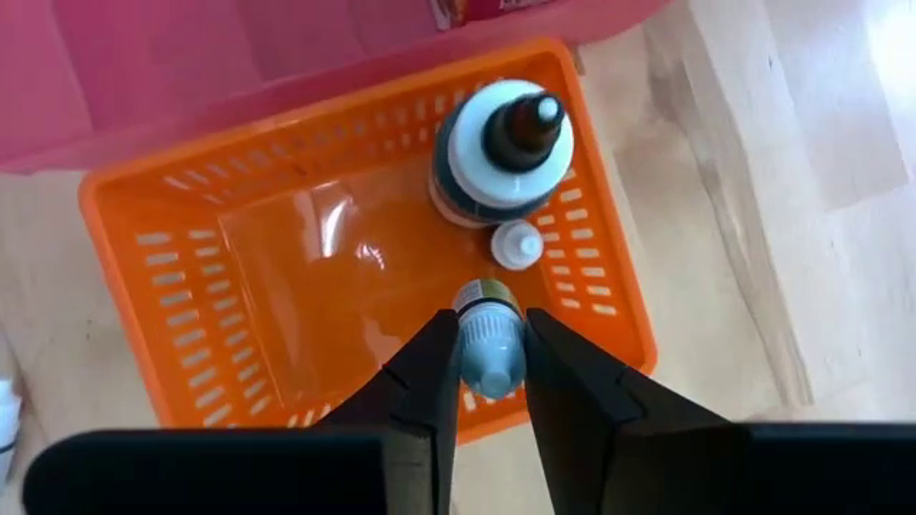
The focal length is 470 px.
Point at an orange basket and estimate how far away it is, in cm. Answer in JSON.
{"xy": [215, 245], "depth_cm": 18.3}
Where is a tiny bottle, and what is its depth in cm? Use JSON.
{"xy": [487, 344], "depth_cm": 9.6}
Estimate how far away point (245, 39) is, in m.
0.191
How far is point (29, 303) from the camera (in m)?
0.189
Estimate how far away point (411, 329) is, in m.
0.199
